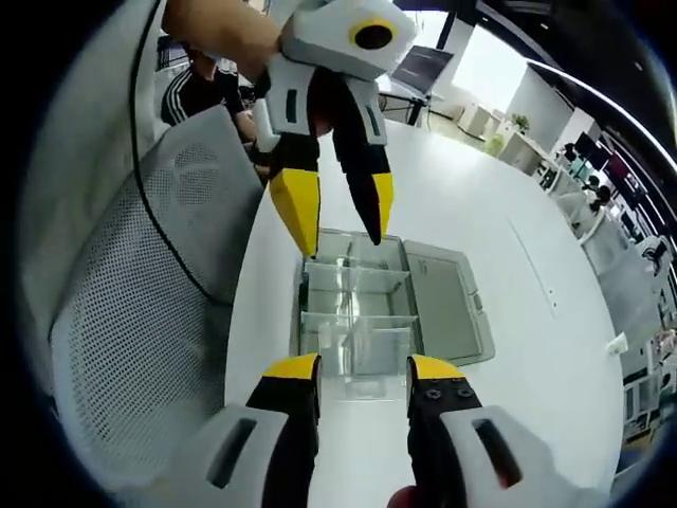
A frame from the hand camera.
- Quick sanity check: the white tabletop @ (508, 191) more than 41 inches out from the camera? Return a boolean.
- false
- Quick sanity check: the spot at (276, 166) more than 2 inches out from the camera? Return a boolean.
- true
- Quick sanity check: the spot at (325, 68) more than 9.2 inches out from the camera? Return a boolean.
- false
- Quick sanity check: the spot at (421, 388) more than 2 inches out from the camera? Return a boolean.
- true
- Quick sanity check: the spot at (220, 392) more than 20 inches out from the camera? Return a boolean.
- false
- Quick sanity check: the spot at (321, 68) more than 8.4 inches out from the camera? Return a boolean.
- false
